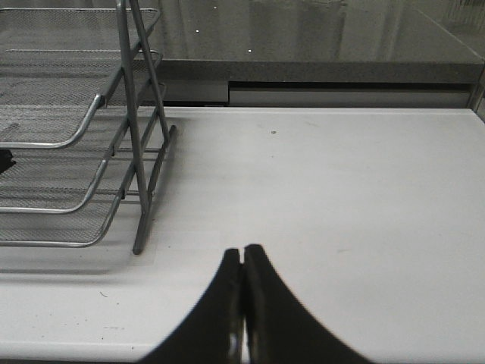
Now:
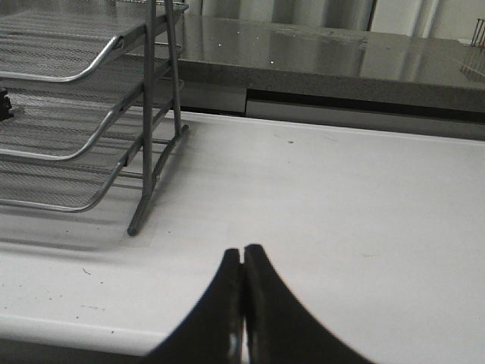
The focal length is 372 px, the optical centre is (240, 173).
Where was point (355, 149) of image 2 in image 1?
[334, 133]
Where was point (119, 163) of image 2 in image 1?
[117, 197]
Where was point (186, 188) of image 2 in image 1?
[179, 197]
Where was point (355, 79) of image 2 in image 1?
[332, 63]
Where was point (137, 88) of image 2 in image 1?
[123, 128]
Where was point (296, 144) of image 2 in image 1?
[279, 134]
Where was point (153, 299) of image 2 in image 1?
[162, 315]
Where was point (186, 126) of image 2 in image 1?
[174, 126]
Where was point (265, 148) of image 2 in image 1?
[250, 142]
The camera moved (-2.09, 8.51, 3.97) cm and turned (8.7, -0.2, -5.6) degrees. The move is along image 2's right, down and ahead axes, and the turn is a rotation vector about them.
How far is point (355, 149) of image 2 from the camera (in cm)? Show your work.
Match in image 1: (334, 133)
Lens distortion: small
With the camera's turn undone = (334, 133) rotated by (-8.7, 0.2, 5.6) degrees = (336, 199)
Disparity in y = 199 − 149 = 50 px
Pixels from centre = 199 − 173 = 26 px
Depth = (focal length × move down − pixels from centre × move ahead) / disparity = (372 × 8.51 − 26 × 3.97) / 50 = (3165.72 − 103.22) / 50 = 3062.5 / 50 = 61.2 cm
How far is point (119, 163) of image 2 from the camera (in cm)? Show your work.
Match in image 1: (117, 197)
Lens distortion: small
With the camera's turn undone = (117, 197) rotated by (-8.7, 0.2, 5.6) degrees = (112, 242)
Disparity in y = 242 − 163 = 79 px
Pixels from centre = 242 − 173 = 69 px
Depth = (focal length × move down − pixels from centre × move ahead) / disparity = (372 × 8.51 − 69 × 3.97) / 79 = (3165.72 − 273.93) / 79 = 2891.79 / 79 = 36.6 cm
